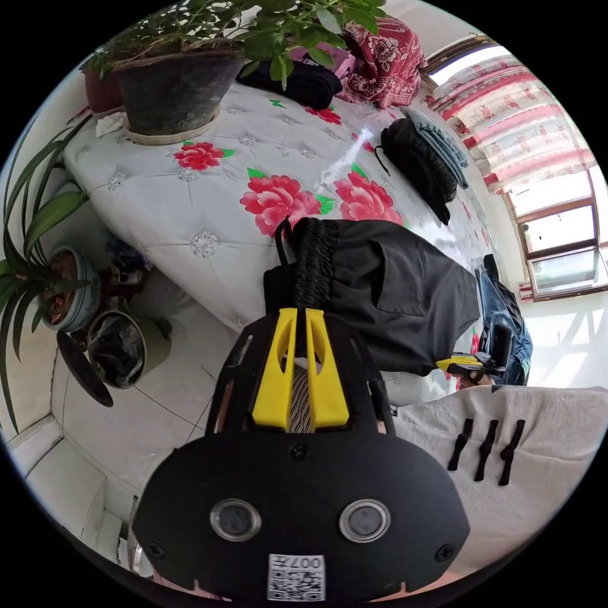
relative depth pixel (331,166) wrt pixel (277,169) ... 0.06m
pixel (389,190) depth ... 0.42m
pixel (201,363) camera range ... 0.91m
pixel (440,217) depth from viewpoint ... 0.57m
pixel (168,255) depth (from camera) ... 0.20m
depth to pixel (167,449) ... 0.71m
d(pixel (168,255), pixel (389,190)) ... 0.54m
